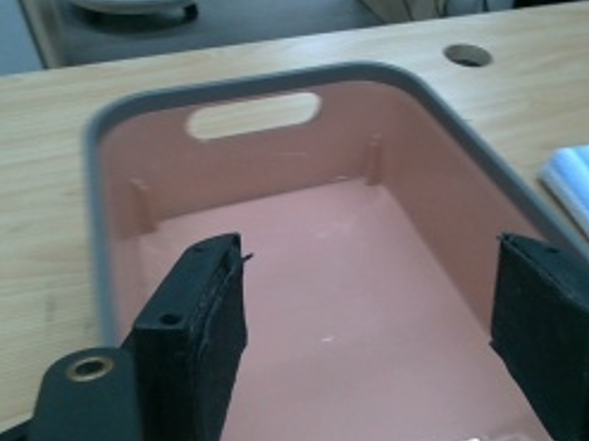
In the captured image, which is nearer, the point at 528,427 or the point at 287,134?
the point at 528,427

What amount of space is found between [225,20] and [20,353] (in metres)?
1.81

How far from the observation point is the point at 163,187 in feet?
1.08

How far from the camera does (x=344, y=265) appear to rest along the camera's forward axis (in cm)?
32.1

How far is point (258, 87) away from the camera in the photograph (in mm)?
312

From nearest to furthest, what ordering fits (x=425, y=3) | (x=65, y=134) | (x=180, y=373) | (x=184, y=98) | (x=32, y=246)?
(x=180, y=373) → (x=184, y=98) → (x=32, y=246) → (x=65, y=134) → (x=425, y=3)

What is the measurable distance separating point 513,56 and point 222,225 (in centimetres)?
37.0

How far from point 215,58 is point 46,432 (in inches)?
19.44

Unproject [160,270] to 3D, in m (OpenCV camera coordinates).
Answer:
(-0.080, 0.031, 0.316)

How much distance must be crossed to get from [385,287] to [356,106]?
0.391ft

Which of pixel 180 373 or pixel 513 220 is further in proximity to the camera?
pixel 513 220

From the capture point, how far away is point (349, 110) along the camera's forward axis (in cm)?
34.0

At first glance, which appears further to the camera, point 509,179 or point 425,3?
point 425,3

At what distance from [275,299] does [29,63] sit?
52.27 inches

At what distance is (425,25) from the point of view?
574 millimetres

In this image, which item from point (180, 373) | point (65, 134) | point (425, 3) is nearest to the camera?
point (180, 373)

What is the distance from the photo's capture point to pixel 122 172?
0.30m

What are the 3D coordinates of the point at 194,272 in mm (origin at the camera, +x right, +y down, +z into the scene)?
(-16, 8, 84)

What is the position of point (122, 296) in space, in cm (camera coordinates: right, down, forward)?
(-7.1, 3.2, 21.5)

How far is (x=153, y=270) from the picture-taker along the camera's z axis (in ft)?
1.03

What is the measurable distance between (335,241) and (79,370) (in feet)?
0.90

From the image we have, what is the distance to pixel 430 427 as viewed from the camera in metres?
0.25

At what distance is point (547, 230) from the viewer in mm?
230
